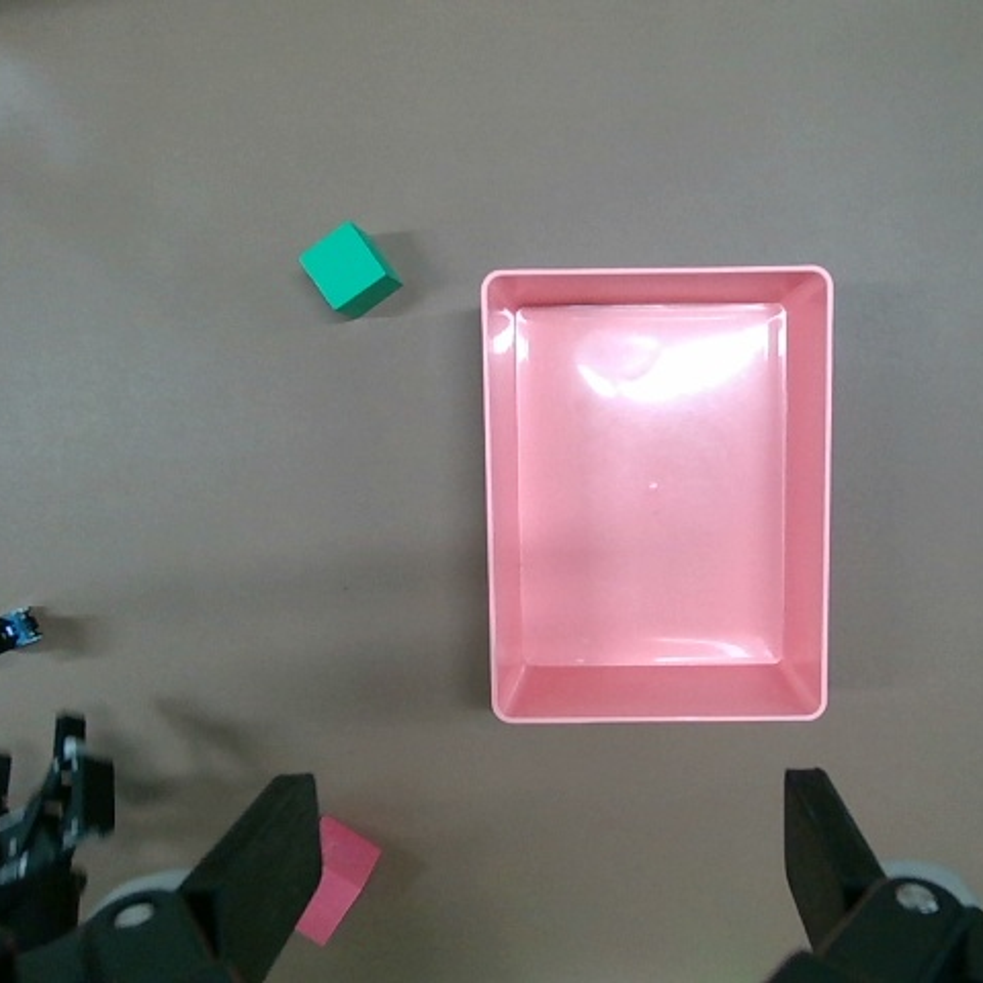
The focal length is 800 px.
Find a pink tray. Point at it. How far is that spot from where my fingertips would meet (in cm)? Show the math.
Where the fingertips would meet: at (552, 783), depth ≈ 16.4 cm
Pink tray: at (660, 699), depth ≈ 59.8 cm
Forward = object depth − fingertip depth = 59.8 − 16.4 = 43.4 cm
Right of the fingertips ≈ 5.2 cm
Down from the fingertips ≈ 9.4 cm
Straight-line distance = √(forward² + right² + down²) = √(43.4² + 5.2² + 9.4²) = 44.7 cm
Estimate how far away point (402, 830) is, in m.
0.69
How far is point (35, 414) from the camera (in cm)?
65.4
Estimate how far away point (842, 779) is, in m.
0.67
